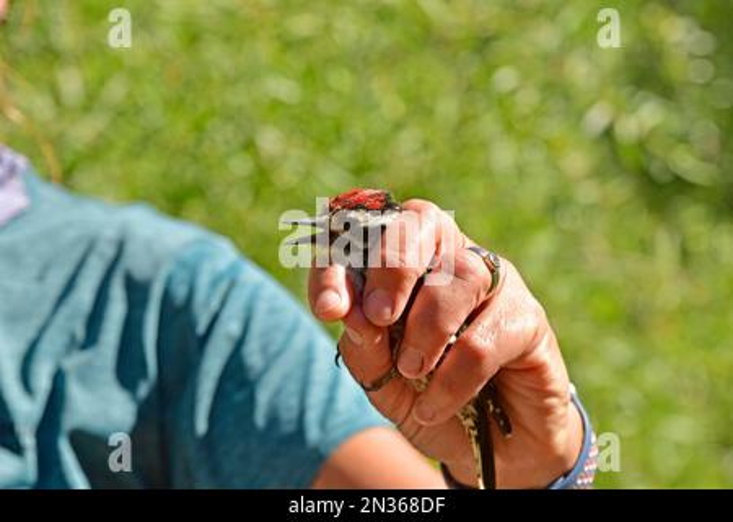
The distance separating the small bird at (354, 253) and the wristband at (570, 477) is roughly 22 centimetres.
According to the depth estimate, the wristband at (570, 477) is 104 centimetres from the camera.
